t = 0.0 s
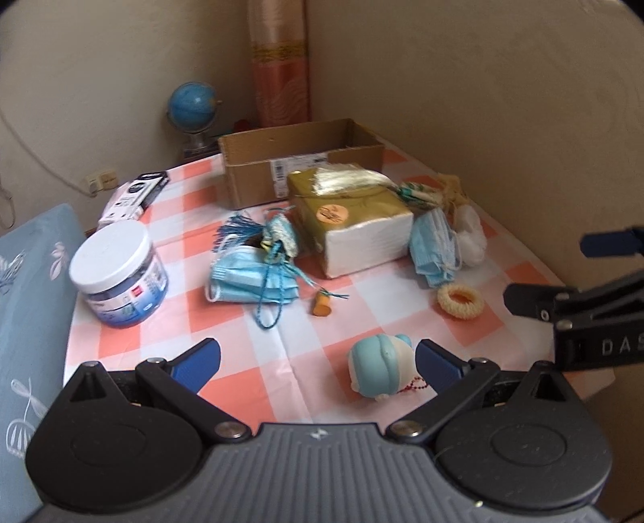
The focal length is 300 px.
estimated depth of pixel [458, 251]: 28.6 centimetres
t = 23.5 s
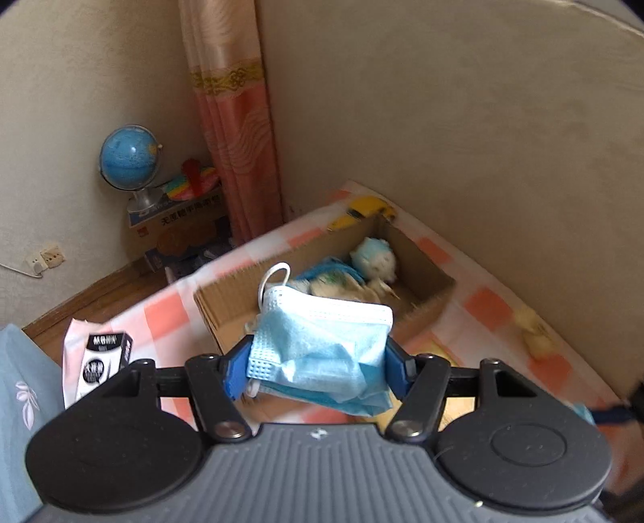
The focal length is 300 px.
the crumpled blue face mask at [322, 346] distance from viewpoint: 12.1 centimetres
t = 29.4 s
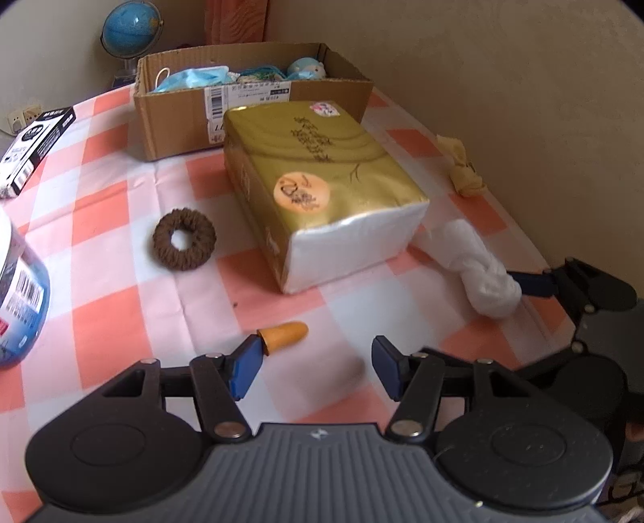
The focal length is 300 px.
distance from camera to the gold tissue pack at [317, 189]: 15.5 centimetres
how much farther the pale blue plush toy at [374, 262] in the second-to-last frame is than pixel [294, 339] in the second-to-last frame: 20.7 centimetres
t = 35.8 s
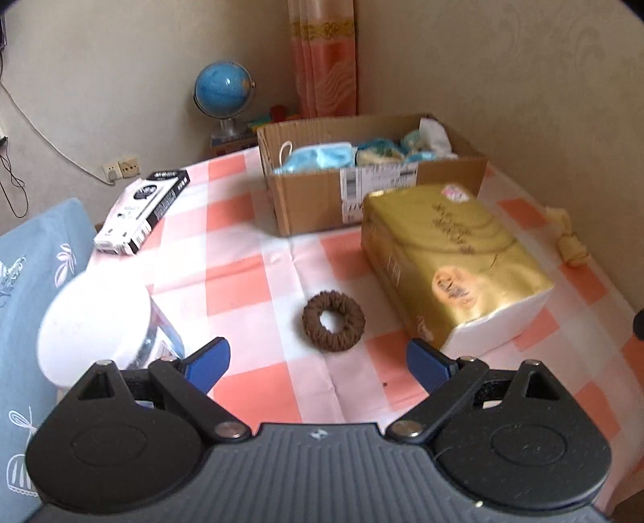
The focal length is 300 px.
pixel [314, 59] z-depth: 66.1 centimetres
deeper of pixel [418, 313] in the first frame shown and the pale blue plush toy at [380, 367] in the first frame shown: pixel [418, 313] in the first frame shown
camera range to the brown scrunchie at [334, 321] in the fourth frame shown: 21.8 centimetres
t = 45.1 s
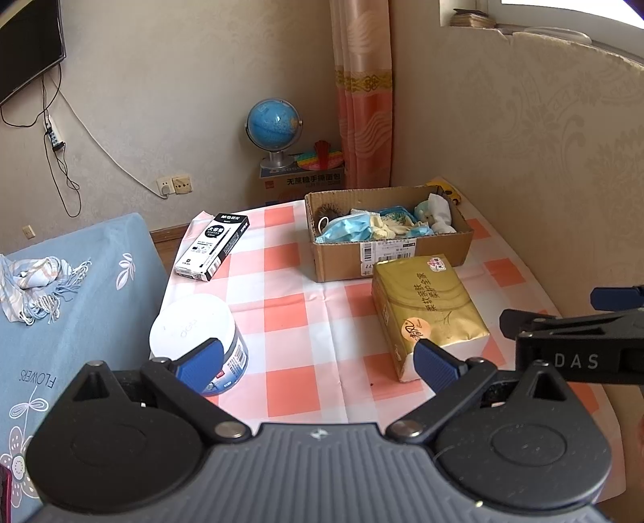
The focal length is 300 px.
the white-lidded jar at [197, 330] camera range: 28.9 centimetres
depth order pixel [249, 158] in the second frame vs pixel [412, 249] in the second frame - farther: pixel [249, 158] in the second frame
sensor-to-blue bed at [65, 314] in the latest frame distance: 50.5 centimetres
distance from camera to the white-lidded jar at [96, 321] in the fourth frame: 14.7 centimetres
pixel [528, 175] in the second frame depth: 26.1 centimetres
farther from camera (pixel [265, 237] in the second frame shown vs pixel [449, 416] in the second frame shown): pixel [265, 237] in the second frame shown
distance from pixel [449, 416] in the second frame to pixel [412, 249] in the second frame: 18.4 centimetres
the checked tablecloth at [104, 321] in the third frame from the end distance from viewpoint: 15.2 centimetres
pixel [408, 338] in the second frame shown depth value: 29.1 centimetres
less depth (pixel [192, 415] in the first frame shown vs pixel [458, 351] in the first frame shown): pixel [192, 415] in the first frame shown
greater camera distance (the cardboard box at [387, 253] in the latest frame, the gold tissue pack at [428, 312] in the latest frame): the cardboard box
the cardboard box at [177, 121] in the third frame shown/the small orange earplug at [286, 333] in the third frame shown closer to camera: the small orange earplug
